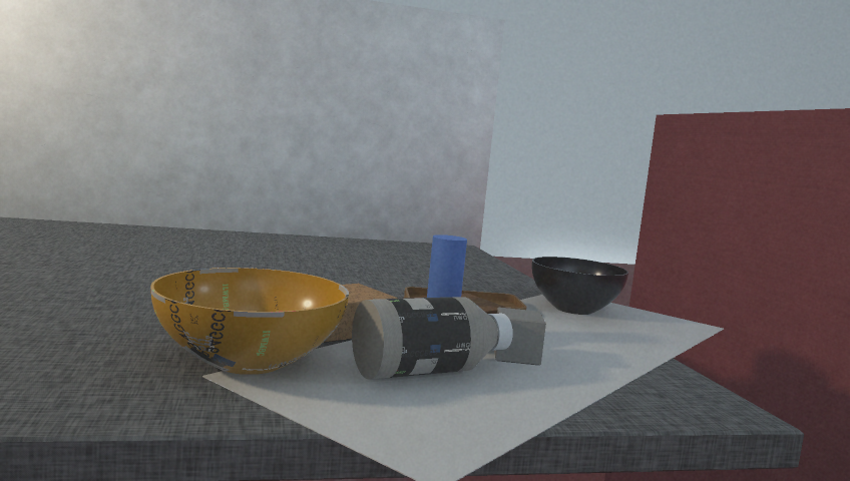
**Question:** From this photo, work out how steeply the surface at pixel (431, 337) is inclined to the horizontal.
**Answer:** 74°

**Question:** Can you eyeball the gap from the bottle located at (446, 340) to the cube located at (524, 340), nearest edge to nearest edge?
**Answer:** 0.4 centimetres

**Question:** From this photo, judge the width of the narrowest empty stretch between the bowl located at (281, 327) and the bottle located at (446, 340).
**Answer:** 0.8 centimetres

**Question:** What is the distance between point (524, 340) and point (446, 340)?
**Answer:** 10.0 centimetres

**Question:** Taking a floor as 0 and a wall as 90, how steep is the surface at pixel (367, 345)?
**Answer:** 90°

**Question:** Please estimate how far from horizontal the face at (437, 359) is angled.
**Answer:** 71°

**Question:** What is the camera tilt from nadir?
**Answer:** 82°

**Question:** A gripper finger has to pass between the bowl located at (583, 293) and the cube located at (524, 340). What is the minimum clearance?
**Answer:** 14.8 centimetres

